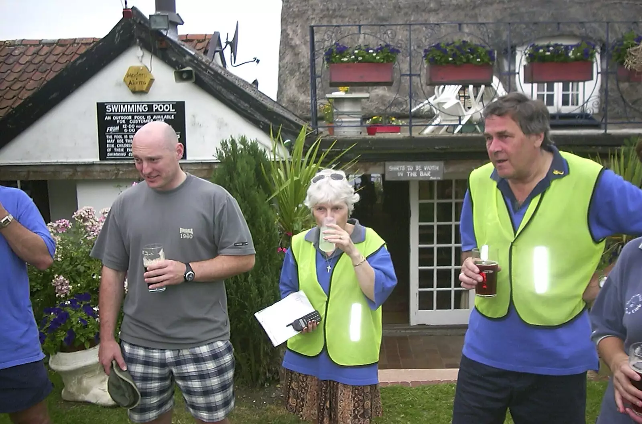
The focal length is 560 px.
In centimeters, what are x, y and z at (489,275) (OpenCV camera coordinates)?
(66, 25, 222)

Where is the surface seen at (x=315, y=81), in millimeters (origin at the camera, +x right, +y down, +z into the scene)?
(-65, -1449, 6234)

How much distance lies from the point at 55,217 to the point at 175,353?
16.9 feet

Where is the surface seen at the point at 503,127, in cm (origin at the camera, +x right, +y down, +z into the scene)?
(72, -33, 221)

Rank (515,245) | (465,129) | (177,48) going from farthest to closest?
(465,129), (177,48), (515,245)

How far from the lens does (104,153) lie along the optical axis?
5.93 m

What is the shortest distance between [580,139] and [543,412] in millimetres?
4647

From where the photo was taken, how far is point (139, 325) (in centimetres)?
261

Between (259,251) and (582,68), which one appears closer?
(259,251)

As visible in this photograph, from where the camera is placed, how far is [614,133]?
247 inches

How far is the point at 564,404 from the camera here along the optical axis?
7.46ft

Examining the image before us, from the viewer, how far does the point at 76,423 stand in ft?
12.7

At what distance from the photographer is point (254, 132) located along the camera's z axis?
593 cm

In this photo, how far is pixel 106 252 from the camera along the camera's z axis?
264cm

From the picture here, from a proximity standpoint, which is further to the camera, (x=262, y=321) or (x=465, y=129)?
(x=465, y=129)

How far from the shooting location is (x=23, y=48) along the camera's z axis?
24.8 ft

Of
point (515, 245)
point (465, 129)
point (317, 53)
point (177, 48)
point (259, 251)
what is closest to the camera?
point (515, 245)

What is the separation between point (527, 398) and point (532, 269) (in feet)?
1.82

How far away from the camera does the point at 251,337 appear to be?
4422mm

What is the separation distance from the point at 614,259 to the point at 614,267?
3441 millimetres

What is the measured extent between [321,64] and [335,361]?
8181 mm

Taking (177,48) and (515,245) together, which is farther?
(177,48)

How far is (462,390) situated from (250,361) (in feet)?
7.84
